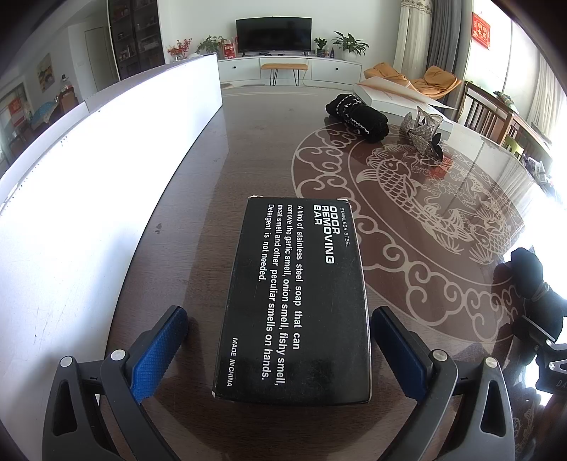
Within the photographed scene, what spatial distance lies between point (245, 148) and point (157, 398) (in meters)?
0.235

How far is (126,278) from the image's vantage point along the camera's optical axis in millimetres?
128

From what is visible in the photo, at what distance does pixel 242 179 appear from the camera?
0.185 metres

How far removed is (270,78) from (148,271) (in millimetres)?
2763

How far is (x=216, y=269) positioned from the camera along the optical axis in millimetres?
133

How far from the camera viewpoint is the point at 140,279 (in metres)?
0.128

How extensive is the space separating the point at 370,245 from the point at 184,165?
0.194 metres

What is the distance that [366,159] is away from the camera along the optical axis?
0.681ft

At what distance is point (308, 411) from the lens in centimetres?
8.5

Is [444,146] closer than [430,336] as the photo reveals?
No

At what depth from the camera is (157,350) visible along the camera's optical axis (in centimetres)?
7.3

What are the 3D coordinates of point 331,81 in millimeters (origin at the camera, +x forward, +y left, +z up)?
(2017, -640, 1969)

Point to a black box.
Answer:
[296,301]

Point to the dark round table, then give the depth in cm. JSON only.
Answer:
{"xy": [226, 148], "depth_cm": 21.9}

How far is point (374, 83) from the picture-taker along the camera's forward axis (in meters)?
0.330

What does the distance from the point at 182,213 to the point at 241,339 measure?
0.117 metres

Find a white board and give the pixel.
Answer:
[88, 170]

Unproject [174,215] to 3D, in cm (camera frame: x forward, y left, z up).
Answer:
(16.2, 8.4, 2.5)

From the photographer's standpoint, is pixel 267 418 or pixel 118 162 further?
pixel 118 162

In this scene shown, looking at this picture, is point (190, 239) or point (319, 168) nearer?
point (190, 239)
